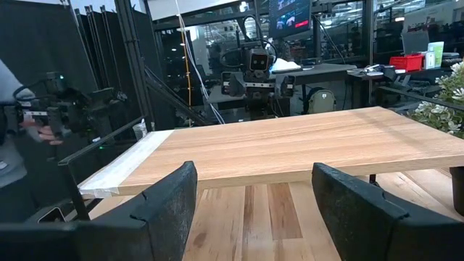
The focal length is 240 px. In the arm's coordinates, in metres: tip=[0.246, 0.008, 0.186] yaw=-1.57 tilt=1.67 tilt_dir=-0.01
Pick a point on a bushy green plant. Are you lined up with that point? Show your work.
Bushy green plant: pixel (440, 117)
Where the gripper would land if lowered straight down: below the image
Offset right in the image: about 0.236 m
Offset up in the image: about 0.180 m
Image right, in the arm's axes = (cos(yaw), sin(yaw)) = (cos(-1.57), sin(-1.57)) = (0.001, -1.000)
Image up, in the arm's axes = (-sin(yaw), cos(yaw)) = (1.000, 0.001)
Move = offset right * image right + offset up * image up = 0.236 * (0.001, -1.000) + 0.180 * (1.000, 0.001) = (0.180, -0.236) m
Target = tip + move = (0.246, 0.008) + (0.180, -0.236) = (0.426, -0.228) m
Distance to move = sqrt(0.180^2 + (-0.236)^2) = 0.297 m
Lined up (within 0.02 m)? 0.297 >= 0.02, so no
